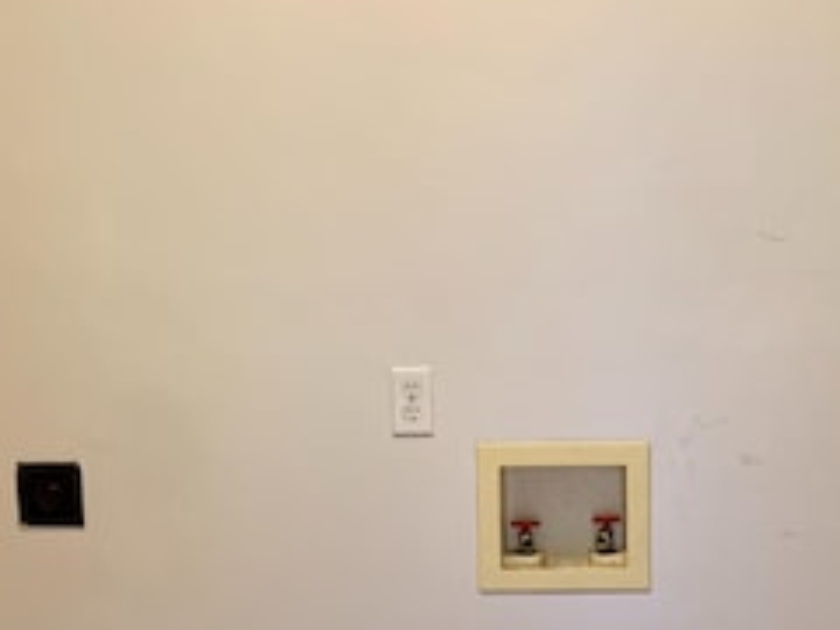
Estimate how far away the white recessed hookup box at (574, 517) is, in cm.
232.6
